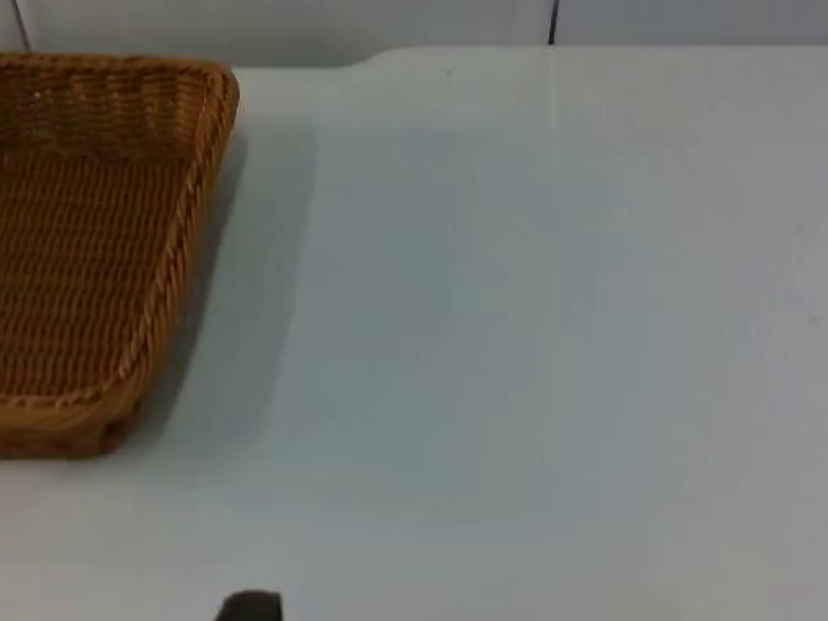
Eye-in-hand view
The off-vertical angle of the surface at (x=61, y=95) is 12°.
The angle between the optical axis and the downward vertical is 46°.
